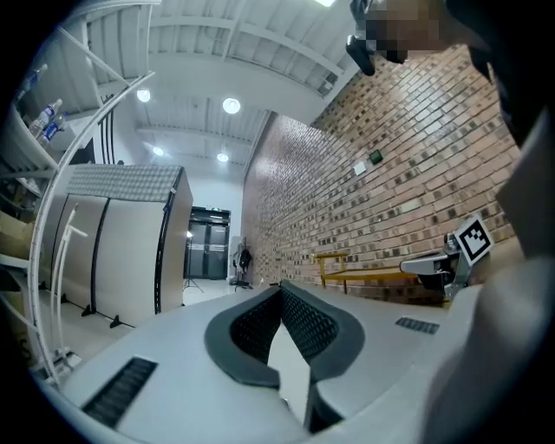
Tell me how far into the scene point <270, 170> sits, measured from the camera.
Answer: 295.6 cm.
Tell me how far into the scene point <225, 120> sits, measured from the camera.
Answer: 426.6 cm.
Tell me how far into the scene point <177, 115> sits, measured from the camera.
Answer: 354.4 cm.
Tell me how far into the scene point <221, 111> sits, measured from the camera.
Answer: 385.7 cm.
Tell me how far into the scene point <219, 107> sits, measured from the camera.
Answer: 371.5 cm.
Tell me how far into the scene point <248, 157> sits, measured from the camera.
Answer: 578.8 cm.
